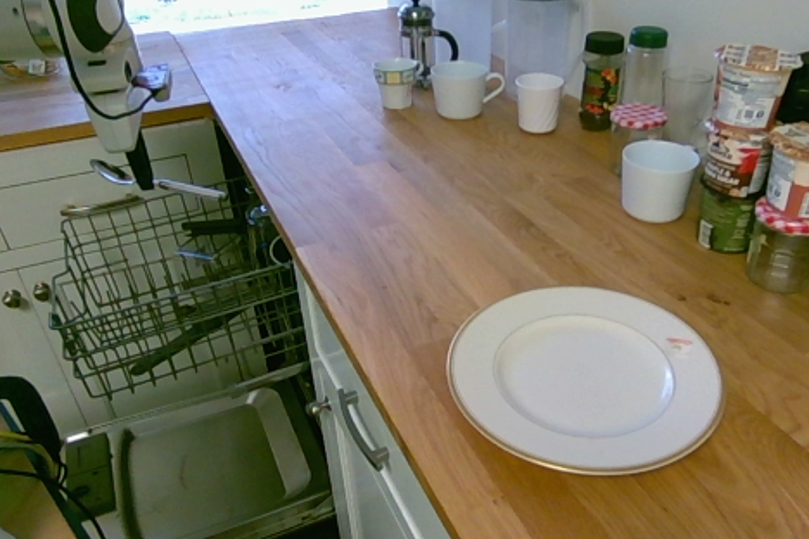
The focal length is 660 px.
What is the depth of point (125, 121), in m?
0.850
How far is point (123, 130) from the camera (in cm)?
85.4
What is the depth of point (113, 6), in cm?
79.7
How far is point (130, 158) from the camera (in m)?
0.954
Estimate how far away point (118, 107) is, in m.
0.842
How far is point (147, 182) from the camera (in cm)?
98.8
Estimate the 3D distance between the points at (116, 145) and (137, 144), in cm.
8.6
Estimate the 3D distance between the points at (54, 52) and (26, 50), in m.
0.027
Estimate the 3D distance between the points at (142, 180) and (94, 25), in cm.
27.7
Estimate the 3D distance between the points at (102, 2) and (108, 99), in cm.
12.1
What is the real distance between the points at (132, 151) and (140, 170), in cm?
3.4
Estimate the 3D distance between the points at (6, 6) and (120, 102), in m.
0.154
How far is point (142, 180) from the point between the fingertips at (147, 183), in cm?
1.6
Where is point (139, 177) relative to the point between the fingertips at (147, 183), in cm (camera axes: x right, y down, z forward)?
-0.2, -0.8, -2.1
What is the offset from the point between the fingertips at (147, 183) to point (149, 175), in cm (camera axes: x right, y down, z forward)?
1.2, -1.1, -1.8
